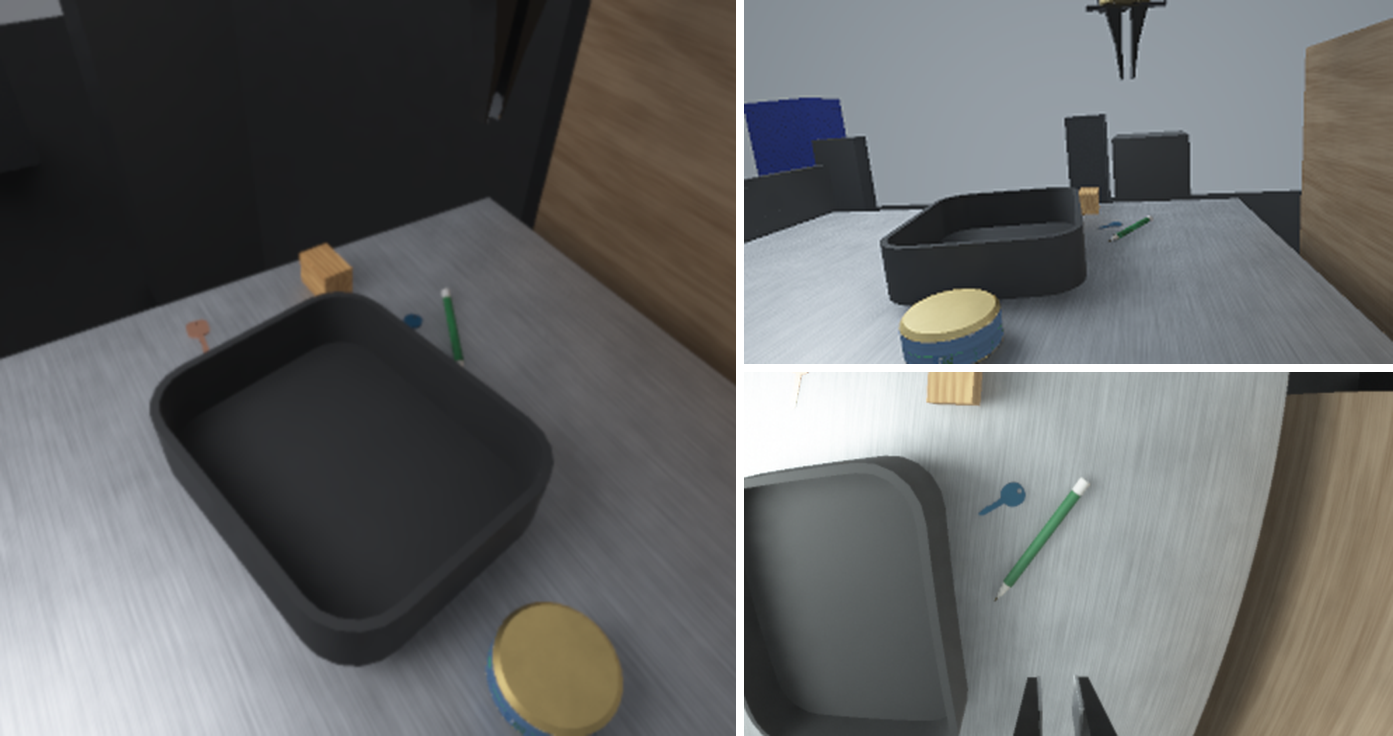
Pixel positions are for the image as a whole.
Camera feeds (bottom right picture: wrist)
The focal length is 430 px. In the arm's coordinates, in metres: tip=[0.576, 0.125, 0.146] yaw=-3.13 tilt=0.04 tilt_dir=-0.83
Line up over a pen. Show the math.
Pen: at (1045, 536)
Where the gripper would land: (1046, 533)
Error right in the picture: about -0.001 m
Error up in the picture: about -0.003 m
Picture right, in the arm's axes = (cos(yaw), sin(yaw)) = (cos(-3.13), sin(-3.13)) = (-1.000, -0.012)
Picture up, in the arm's axes = (-sin(yaw), cos(yaw)) = (0.012, -1.000)
Move = error right * picture right + error up * picture up = -0.001 * (-1.000, -0.012) + (-0.003) * (0.012, -1.000) = (0.001, 0.003) m
Target = tip + move = (0.576, 0.125) + (0.001, 0.003) = (0.577, 0.128) m
Distance to move = sqrt(0.001^2 + 0.003^2) = 0.003 m
Already lined up (within 0.02 m)? 0.003 < 0.02, so yes
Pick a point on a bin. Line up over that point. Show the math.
Bin: at (837, 607)
Where the gripper would land: (1046, 533)
Error right in the picture: about -0.205 m
Error up in the picture: about -0.077 m
Picture right, in the arm's axes = (cos(yaw), sin(yaw)) = (cos(-3.13), sin(-3.13)) = (-1.000, -0.012)
Picture up, in the arm's axes = (-sin(yaw), cos(yaw)) = (0.012, -1.000)
Move = error right * picture right + error up * picture up = -0.205 * (-1.000, -0.012) + (-0.077) * (0.012, -1.000) = (0.204, 0.079) m
Target = tip + move = (0.576, 0.125) + (0.204, 0.079) = (0.780, 0.204) m
Distance to move = sqrt(0.204^2 + 0.079^2) = 0.219 m
Already lined up (within 0.02 m)? 0.219 >= 0.02, so no
